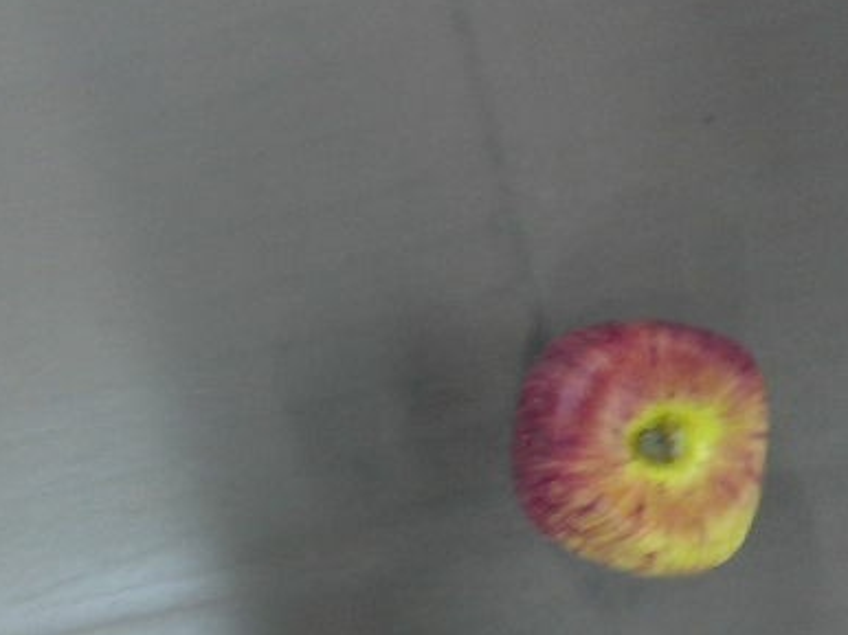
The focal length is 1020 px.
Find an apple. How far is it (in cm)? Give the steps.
Location: (644, 414)
Edge pixels: (623, 570), (656, 321)
Apparent span = √((656 - 623)² + (570 - 321)²) = 251 px
Actual span ≈ 7.1 cm
Depth = focal length × actual span / apparent span = 1020 × 7.1 / 251 = 28.9 cm
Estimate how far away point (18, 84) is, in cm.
32.7
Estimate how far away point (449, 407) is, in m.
0.325
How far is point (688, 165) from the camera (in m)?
0.312
